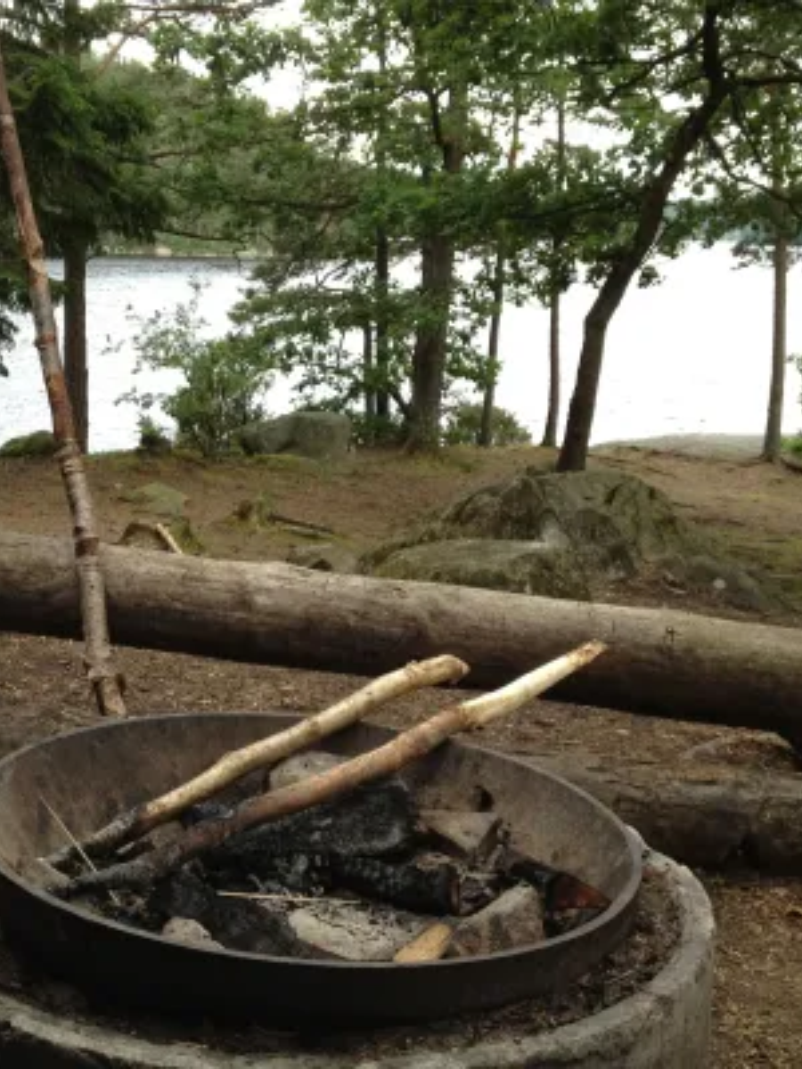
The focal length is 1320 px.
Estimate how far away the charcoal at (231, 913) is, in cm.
264.8
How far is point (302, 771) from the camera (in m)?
3.248
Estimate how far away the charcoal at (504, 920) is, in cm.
266.8
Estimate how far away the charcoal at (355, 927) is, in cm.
272.7
